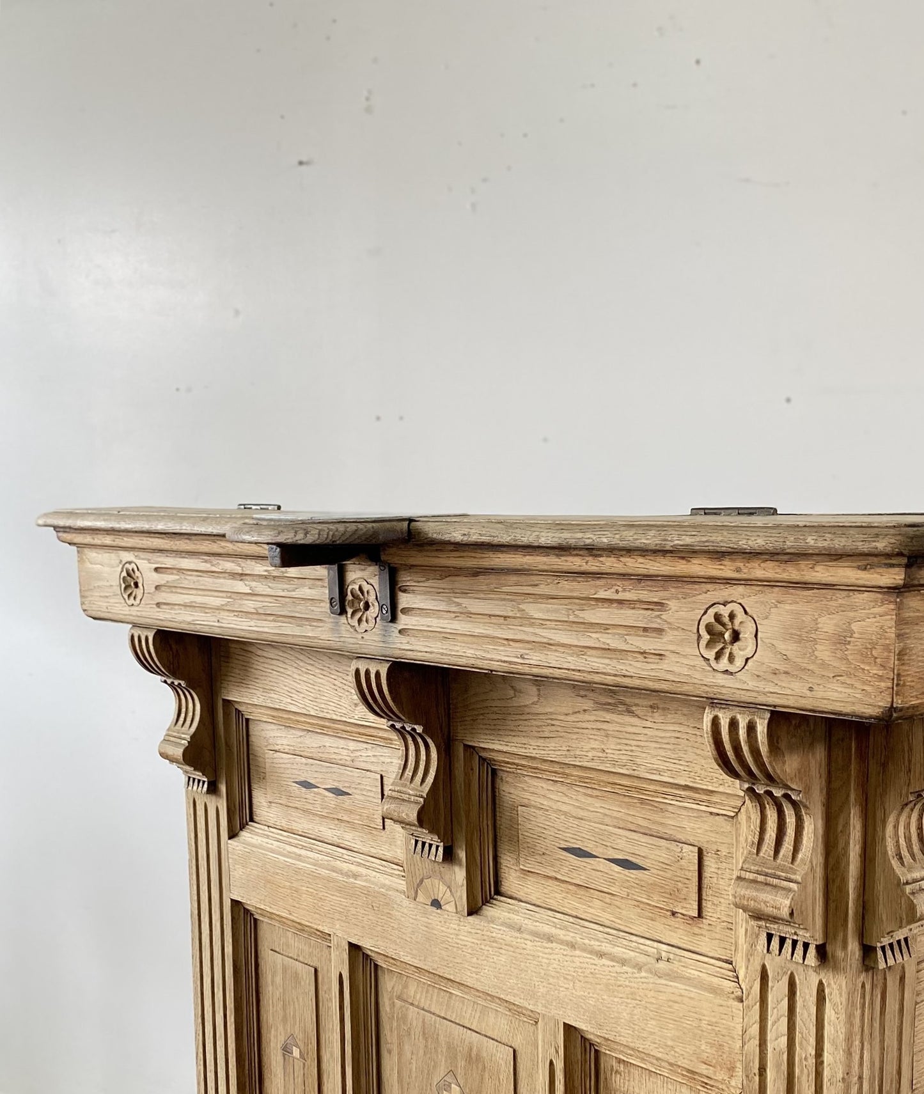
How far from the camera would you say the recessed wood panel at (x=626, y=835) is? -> around 199cm
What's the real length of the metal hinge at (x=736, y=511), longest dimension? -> around 9cm
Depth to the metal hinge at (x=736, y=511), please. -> around 193cm
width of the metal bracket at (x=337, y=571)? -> around 7cm
